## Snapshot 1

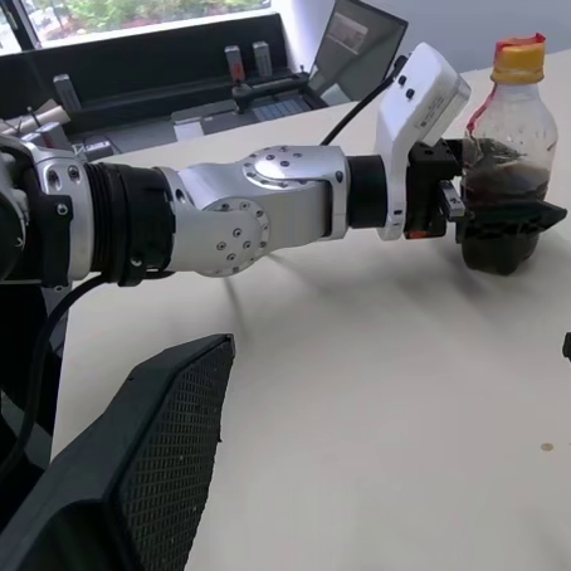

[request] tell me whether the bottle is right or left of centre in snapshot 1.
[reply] right
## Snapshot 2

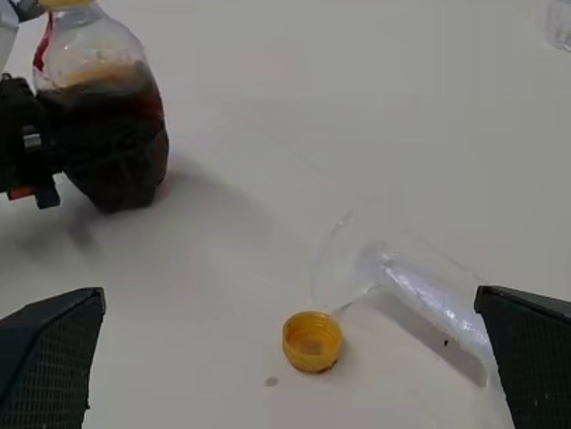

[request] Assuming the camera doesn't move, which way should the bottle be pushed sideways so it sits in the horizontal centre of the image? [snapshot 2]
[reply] right
